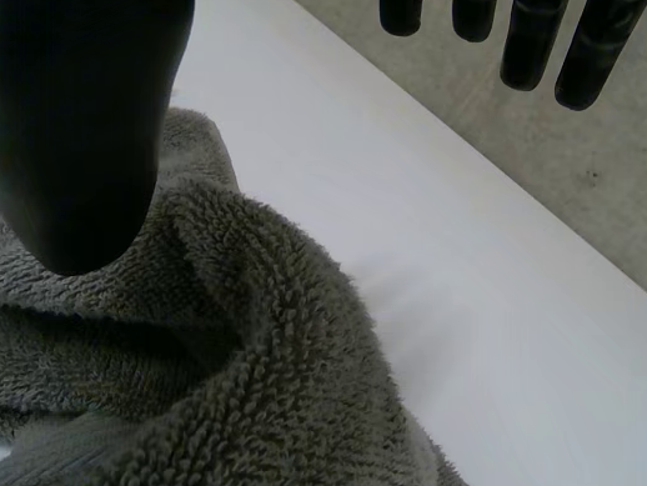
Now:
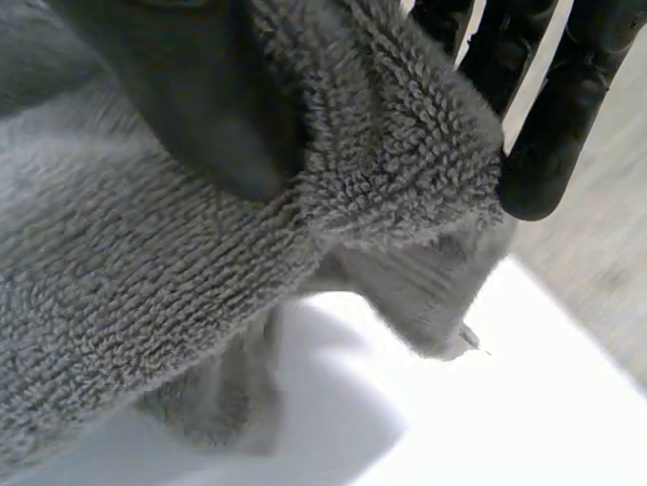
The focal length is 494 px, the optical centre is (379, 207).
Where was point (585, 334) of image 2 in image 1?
[571, 227]
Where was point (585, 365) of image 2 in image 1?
[573, 250]
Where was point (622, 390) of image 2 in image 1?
[604, 266]
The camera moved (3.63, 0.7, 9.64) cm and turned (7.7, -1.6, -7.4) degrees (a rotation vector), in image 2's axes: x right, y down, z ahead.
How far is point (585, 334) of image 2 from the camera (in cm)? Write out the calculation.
Same point in image 1: (571, 227)
Lens distortion: small
With the camera's turn undone = (571, 227) rotated by (-7.7, 1.6, 7.4) degrees = (582, 321)
Disparity in y = 321 − 334 = -13 px
Pixels from centre = 321 − 207 = 114 px
Depth = (focal length × move down − pixels from centre × move ahead) / disparity = (494 × 0.7 − 114 × 9.64) / (-13) = (345.8 − 1098.96) / (-13) = -753.16 / (-13) = 57.9 cm
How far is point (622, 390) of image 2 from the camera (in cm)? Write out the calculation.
Same point in image 1: (604, 266)
Lens distortion: small
With the camera's turn undone = (604, 266) rotated by (-7.7, 1.6, 7.4) degrees = (614, 367)
Disparity in y = 367 − 390 = -23 px
Pixels from centre = 367 − 207 = 160 px
Depth = (focal length × move down − pixels from centre × move ahead) / disparity = (494 × 0.7 − 160 × 9.64) / (-23) = (345.8 − 1542.4) / (-23) = -1196.6 / (-23) = 52.0 cm
